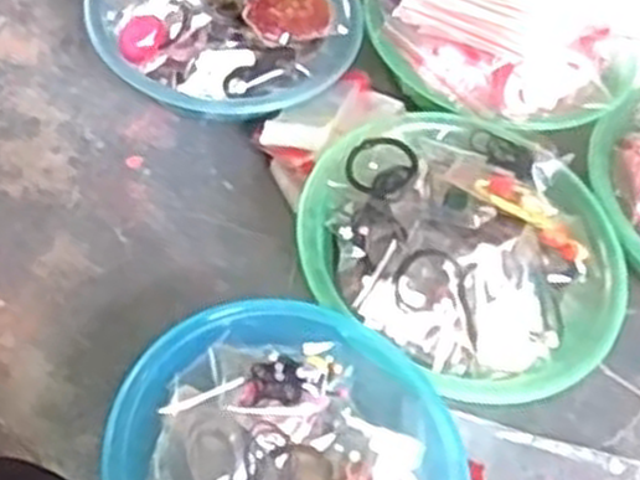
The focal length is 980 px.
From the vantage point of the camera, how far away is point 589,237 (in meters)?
0.779

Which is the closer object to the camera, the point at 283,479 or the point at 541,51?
the point at 283,479

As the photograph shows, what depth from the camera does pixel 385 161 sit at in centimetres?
79.0

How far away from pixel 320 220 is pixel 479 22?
21.8 cm

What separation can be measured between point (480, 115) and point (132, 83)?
0.956 ft

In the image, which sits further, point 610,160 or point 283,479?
point 610,160

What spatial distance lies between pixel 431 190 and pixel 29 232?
0.315m

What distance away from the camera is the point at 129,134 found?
833 mm

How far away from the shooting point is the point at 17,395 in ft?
2.240

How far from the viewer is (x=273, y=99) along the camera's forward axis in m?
0.821

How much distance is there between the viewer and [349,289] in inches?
28.89

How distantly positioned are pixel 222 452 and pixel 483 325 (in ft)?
0.711

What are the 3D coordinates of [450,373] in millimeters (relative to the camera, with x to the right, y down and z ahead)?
(87, 90, 710)

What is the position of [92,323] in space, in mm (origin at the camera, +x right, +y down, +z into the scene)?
(-173, 63, 732)

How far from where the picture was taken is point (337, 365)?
0.678 metres

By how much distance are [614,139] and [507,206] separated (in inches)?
5.74

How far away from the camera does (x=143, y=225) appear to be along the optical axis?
0.786 meters

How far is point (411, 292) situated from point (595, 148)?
9.16 inches

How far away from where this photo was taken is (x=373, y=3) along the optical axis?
0.871m

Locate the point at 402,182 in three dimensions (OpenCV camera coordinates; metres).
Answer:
(0.061, -0.046, 0.776)
